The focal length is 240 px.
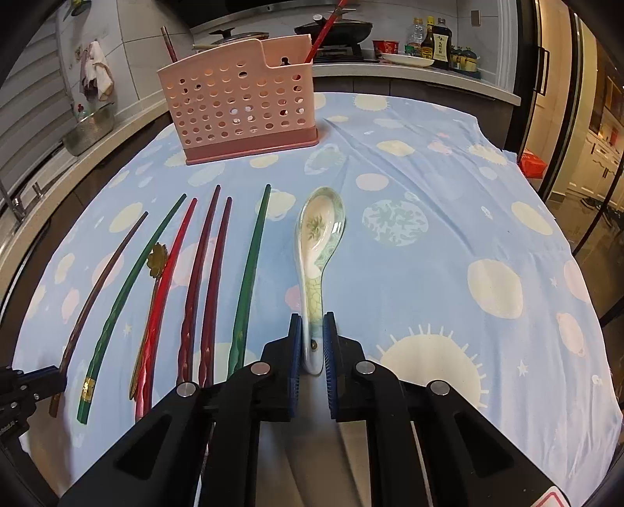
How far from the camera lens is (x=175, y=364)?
0.382ft

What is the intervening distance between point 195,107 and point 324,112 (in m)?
0.220

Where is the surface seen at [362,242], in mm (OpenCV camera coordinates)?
(33, -13, 163)

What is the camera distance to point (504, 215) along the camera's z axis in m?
0.171

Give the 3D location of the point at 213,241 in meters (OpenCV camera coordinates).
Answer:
(-0.078, -0.016, 0.177)

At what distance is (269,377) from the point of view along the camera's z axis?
0.071 meters

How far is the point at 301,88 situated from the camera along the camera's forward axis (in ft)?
0.717

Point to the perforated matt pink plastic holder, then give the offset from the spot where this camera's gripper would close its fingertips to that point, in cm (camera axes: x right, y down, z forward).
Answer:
(238, 105), offset (-8.7, -21.6, 9.4)

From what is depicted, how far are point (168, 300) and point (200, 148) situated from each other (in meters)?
0.219

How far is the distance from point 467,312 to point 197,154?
33.8cm

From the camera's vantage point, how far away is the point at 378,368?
0.244 ft

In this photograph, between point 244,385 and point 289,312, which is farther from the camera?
point 289,312

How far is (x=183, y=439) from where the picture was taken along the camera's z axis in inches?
1.67

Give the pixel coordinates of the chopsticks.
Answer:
(324,32)

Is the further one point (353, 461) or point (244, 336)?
point (244, 336)

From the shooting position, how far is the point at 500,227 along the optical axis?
0.162 m

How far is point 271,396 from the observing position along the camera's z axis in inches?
2.59

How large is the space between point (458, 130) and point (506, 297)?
321mm

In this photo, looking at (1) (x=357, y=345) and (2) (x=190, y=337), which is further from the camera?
(2) (x=190, y=337)

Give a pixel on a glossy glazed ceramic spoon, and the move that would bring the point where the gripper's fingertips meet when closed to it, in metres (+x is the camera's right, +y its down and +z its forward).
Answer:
[318,249], offset (0.002, -0.045, 0.028)
